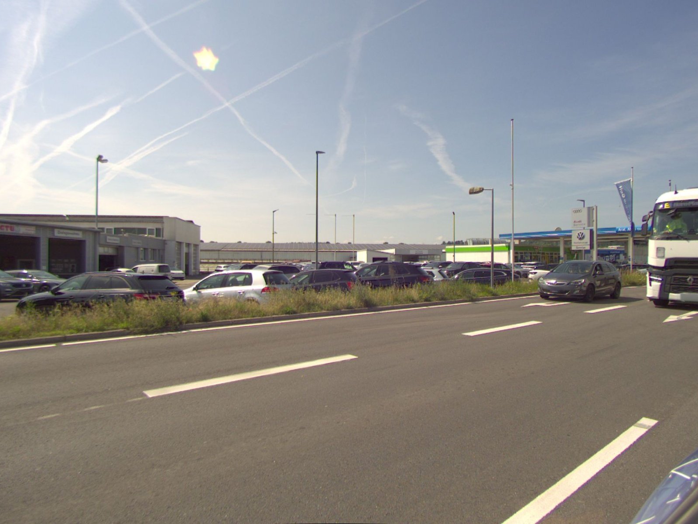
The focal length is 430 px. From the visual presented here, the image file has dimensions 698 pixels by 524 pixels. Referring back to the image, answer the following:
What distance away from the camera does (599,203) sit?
26692 mm

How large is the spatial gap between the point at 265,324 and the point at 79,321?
11.2ft

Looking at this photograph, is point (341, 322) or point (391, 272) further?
point (391, 272)

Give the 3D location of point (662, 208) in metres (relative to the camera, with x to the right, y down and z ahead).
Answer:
(10.49, -1.73, 14.82)

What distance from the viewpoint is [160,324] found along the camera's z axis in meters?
8.10

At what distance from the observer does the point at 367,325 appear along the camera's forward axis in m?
9.29

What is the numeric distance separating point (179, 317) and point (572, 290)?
13339mm

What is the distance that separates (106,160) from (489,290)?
109 feet

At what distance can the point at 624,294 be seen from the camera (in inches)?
723

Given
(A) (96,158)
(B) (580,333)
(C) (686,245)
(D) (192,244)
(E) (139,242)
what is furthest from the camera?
(D) (192,244)

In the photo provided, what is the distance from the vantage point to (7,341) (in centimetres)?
656

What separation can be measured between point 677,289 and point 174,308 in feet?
49.0

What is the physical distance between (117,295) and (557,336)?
8.40 meters

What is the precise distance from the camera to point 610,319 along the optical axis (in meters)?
11.0

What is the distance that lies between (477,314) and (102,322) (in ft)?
28.2

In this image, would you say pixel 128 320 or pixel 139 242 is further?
pixel 139 242

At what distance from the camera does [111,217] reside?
5379cm

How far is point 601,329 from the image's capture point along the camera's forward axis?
372 inches

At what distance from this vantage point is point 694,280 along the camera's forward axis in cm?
1374

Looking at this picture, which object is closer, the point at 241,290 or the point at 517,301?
the point at 241,290

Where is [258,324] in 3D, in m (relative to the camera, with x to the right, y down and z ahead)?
(-1.91, 1.26, 9.02)

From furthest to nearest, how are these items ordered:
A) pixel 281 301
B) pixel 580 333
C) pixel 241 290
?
pixel 241 290 > pixel 281 301 > pixel 580 333

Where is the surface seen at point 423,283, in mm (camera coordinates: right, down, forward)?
(2517, 687, 14725)
